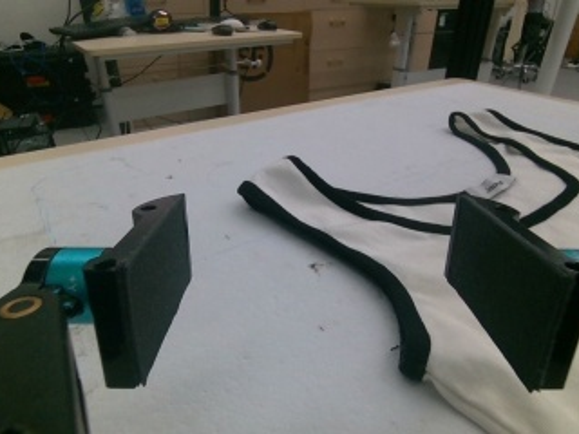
**Question:** Distance from the black-edged strap located at (x=353, y=259) to point (x=576, y=103) in mm?
**Answer:** 497 mm

**Question:** Distance from point (x=11, y=35) to point (x=272, y=134) in mm?
**Answer:** 2467 mm

**Question:** Distance from point (x=145, y=76) to point (x=196, y=35) in mm?
**Answer:** 360 mm

**Question:** Distance from point (x=105, y=203) to point (x=339, y=140) in mm?
**Answer:** 220 mm

**Question:** Is the distance from the camera to the black-edged strap located at (x=353, y=259) greater than the distance to point (x=272, y=134)?
**Answer:** no

**Question:** Find the distance between point (x=339, y=140) and the camera. (Unit: mm)
**Answer:** 385 mm

**Question:** In this picture, how far from the camera is point (x=576, y=103) in mm?
**Answer:** 525 mm

**Question:** Along the viewing direction, how far away is point (x=196, y=35) in mm?
**Answer:** 1607 mm

